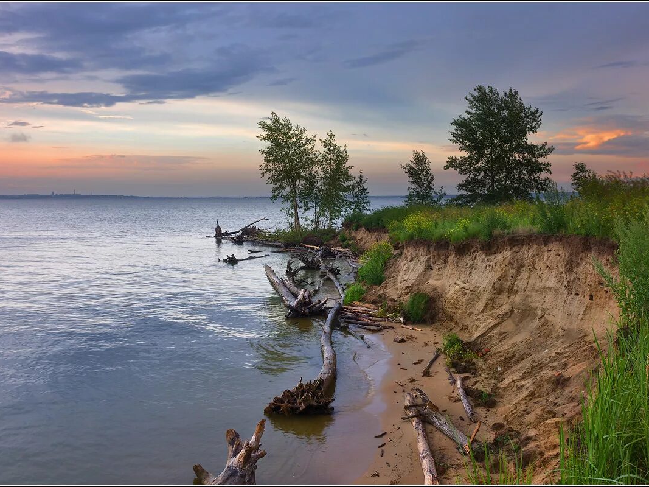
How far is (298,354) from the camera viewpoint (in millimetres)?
15450

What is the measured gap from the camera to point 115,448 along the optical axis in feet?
31.6

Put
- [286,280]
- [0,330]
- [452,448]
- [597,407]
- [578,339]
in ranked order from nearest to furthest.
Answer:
[597,407] → [452,448] → [578,339] → [0,330] → [286,280]

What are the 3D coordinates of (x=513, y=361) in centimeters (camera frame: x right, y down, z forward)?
(476, 298, 1173)

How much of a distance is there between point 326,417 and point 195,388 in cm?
392

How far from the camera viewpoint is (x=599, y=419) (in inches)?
215

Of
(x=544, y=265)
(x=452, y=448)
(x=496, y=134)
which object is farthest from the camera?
(x=496, y=134)

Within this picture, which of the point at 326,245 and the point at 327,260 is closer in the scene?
the point at 327,260

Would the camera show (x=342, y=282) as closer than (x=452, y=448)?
No

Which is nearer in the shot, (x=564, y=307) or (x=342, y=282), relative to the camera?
(x=564, y=307)

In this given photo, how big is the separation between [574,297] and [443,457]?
5380mm

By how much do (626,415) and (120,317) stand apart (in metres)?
18.9

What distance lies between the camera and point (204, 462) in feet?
29.7

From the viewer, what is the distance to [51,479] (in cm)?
873

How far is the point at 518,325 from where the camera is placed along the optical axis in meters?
13.0

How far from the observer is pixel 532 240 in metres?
13.4

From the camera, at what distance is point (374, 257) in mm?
25184

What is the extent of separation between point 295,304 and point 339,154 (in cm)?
3848

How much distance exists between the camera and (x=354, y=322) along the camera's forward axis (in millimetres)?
18573

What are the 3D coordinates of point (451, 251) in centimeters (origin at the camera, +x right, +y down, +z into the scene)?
(480, 29, 1767)

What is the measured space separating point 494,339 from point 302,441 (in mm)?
6569

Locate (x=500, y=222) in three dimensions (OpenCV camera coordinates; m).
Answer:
(6.11, -0.73, 16.18)

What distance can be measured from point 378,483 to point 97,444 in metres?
5.89
